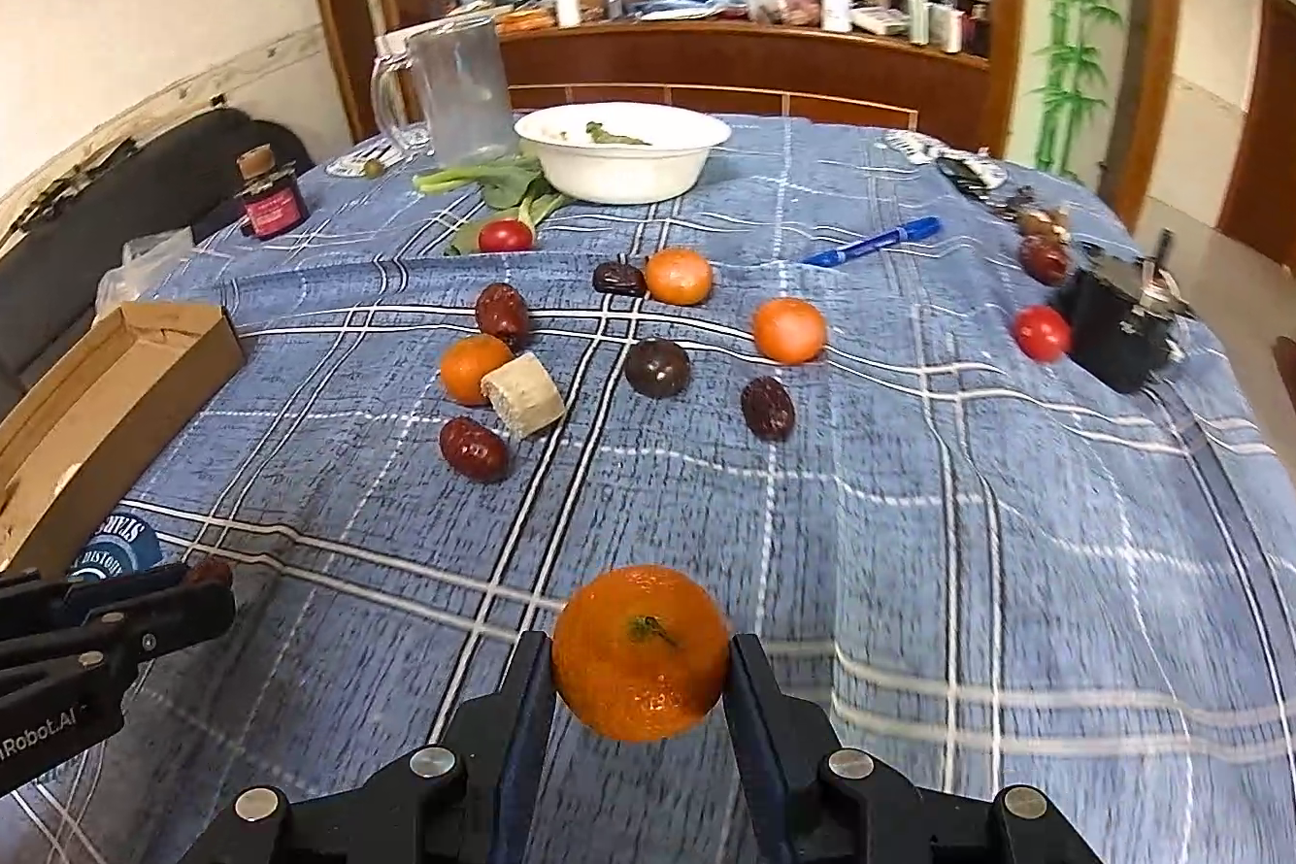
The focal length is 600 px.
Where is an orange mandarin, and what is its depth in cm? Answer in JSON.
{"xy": [641, 651], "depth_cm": 10.4}
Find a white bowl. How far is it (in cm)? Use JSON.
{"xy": [620, 152], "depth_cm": 33.2}
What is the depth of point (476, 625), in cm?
18.5
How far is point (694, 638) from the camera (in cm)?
10.8
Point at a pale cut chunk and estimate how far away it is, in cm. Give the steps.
Location: (525, 394)
Edge pixels: (503, 364), (546, 431)
Size in the image = sqrt((546 - 503)^2 + (431 - 364)^2) = 80 px
True size ≈ 3.2 cm
Distance from the camera = focal length * true size / size in the image = 600 * 3.2 / 80 = 24.0 cm
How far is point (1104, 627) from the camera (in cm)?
14.7
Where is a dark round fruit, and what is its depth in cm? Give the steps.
Location: (656, 366)
Edge pixels: (622, 368), (691, 368)
Size in the image = 691 - 622 = 69 px
True size ≈ 2.9 cm
Distance from the camera = focal length * true size / size in the image = 600 * 2.9 / 69 = 25.2 cm
